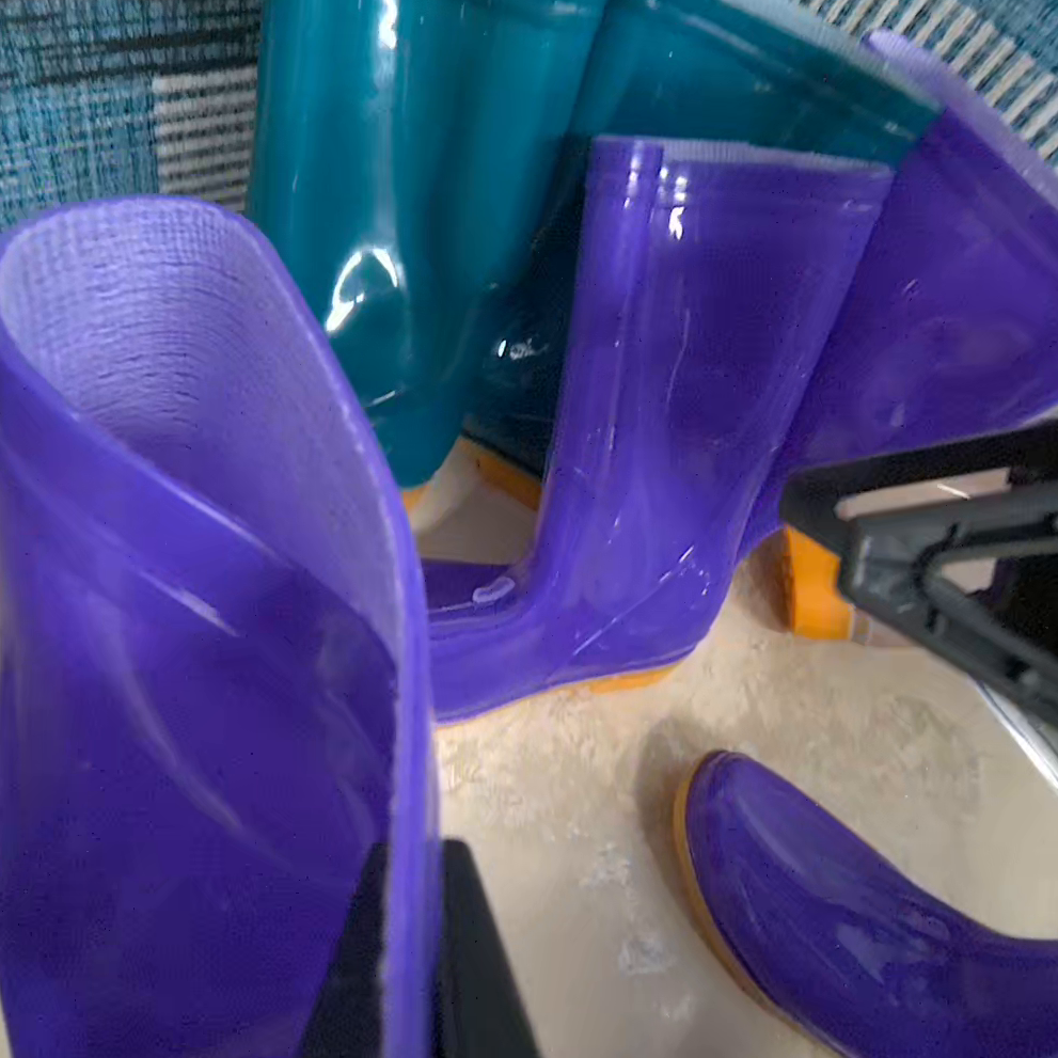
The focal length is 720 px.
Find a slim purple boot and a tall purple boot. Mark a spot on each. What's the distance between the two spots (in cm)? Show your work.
Slim purple boot: at (1008, 302), depth ≈ 28.6 cm
Tall purple boot: at (723, 232), depth ≈ 28.8 cm
Gap across the image ≈ 11.7 cm
Depth gap = 28.8 − 28.6 = 0.2 cm
Total distance = √(gap across the image² + depth gap²) = √(11.7² + 0.2²) = 11.7 cm
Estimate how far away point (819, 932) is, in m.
0.338
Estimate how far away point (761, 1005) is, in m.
0.363
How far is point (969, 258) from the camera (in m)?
0.293
